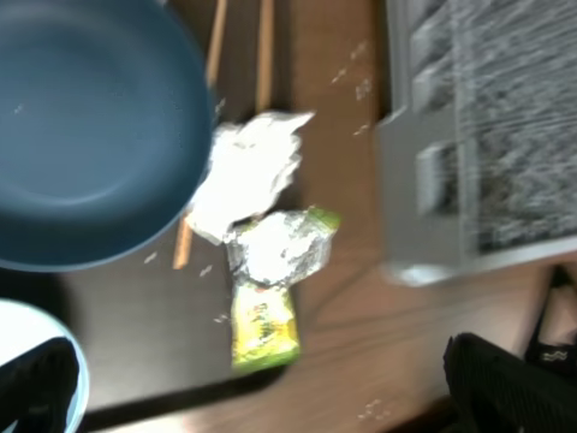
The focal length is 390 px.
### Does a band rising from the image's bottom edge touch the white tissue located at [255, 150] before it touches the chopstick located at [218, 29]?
yes

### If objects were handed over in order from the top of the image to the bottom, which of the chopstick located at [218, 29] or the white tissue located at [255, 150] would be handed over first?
the chopstick

